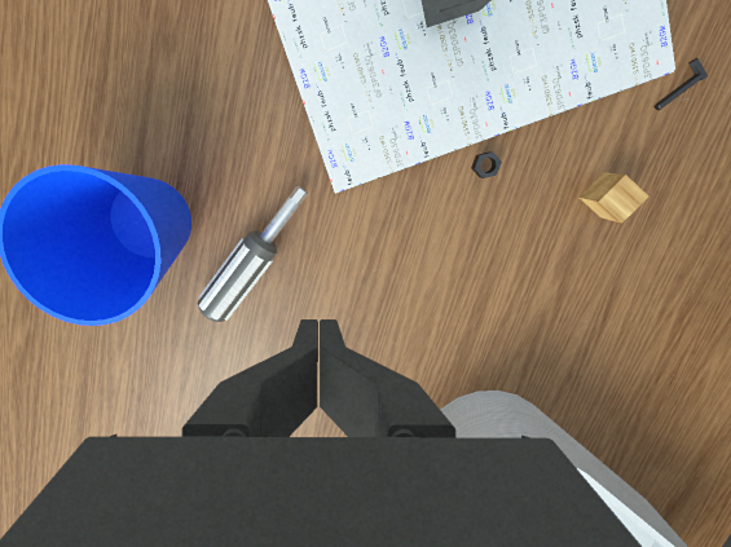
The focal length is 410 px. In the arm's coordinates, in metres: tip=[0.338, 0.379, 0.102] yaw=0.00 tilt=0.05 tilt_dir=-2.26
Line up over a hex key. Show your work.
Hex key: pixel (686, 85)
Spot straight below the gripper: (325, 247)
Error right in the image: about 0.234 m
Error up in the image: about 0.113 m
Image right, in the arm's axes = (cos(yaw), sin(yaw)) = (cos(0.00), sin(0.00)) = (1.000, 0.000)
Image up, in the arm's axes = (-sin(yaw), cos(yaw)) = (0.000, 1.000)
Move = error right * image right + error up * image up = 0.234 * (1.000, 0.000) + 0.113 * (0.000, 1.000) = (0.234, 0.113) m
Target = tip + move = (0.338, 0.379) + (0.234, 0.113) = (0.572, 0.492) m
Length of the move = sqrt(0.234^2 + 0.113^2) = 0.260 m
Lined up to begin with (within 0.02 m)? 0.260 >= 0.02, so no
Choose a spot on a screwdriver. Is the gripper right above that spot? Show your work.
Screwdriver: pixel (246, 264)
Spot straight below the gripper: (325, 247)
Error right in the image: about -0.056 m
Error up in the image: about -0.007 m
Image right, in the arm's axes = (cos(yaw), sin(yaw)) = (cos(0.00), sin(0.00)) = (1.000, 0.000)
Image up, in the arm's axes = (-sin(yaw), cos(yaw)) = (0.000, 1.000)
Move = error right * image right + error up * image up = -0.056 * (1.000, 0.000) + (-0.007) * (0.000, 1.000) = (-0.056, -0.007) m
Target = tip + move = (0.338, 0.379) + (-0.056, -0.007) = (0.282, 0.372) m
Length of the move = sqrt((-0.056)^2 + (-0.007)^2) = 0.056 m
Lined up (within 0.02 m)? 0.056 >= 0.02, so no
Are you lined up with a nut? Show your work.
Nut: pixel (493, 167)
Spot straight below the gripper: (325, 247)
Error right in the image: about 0.116 m
Error up in the image: about 0.060 m
Image right, in the arm's axes = (cos(yaw), sin(yaw)) = (cos(0.00), sin(0.00)) = (1.000, 0.000)
Image up, in the arm's axes = (-sin(yaw), cos(yaw)) = (0.000, 1.000)
Move = error right * image right + error up * image up = 0.116 * (1.000, 0.000) + 0.060 * (0.000, 1.000) = (0.116, 0.060) m
Target = tip + move = (0.338, 0.379) + (0.116, 0.060) = (0.454, 0.439) m
Length of the move = sqrt(0.116^2 + 0.060^2) = 0.131 m
Lined up (within 0.02 m)? 0.131 >= 0.02, so no
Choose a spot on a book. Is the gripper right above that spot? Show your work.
Book: pixel (463, 65)
Spot straight below the gripper: (325, 247)
Error right in the image: about 0.081 m
Error up in the image: about 0.120 m
Image right, in the arm's axes = (cos(yaw), sin(yaw)) = (cos(0.00), sin(0.00)) = (1.000, 0.000)
Image up, in the arm's axes = (-sin(yaw), cos(yaw)) = (0.000, 1.000)
Move = error right * image right + error up * image up = 0.081 * (1.000, 0.000) + 0.120 * (0.000, 1.000) = (0.081, 0.120) m
Target = tip + move = (0.338, 0.379) + (0.081, 0.120) = (0.419, 0.499) m
Length of the move = sqrt(0.081^2 + 0.120^2) = 0.145 m
Lined up (within 0.02 m)? 0.145 >= 0.02, so no
